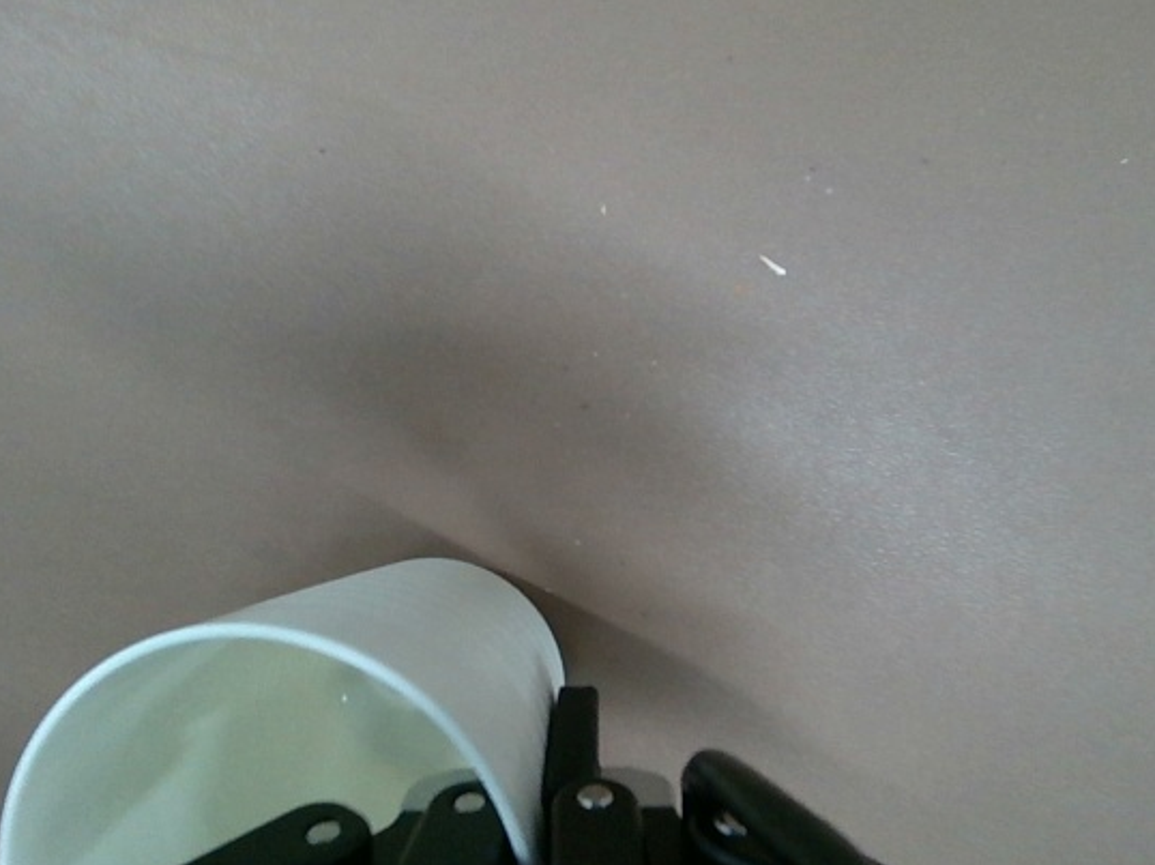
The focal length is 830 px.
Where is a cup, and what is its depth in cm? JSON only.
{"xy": [417, 698], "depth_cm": 11.7}
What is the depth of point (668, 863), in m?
0.11
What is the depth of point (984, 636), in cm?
18.1
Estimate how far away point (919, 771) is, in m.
0.18
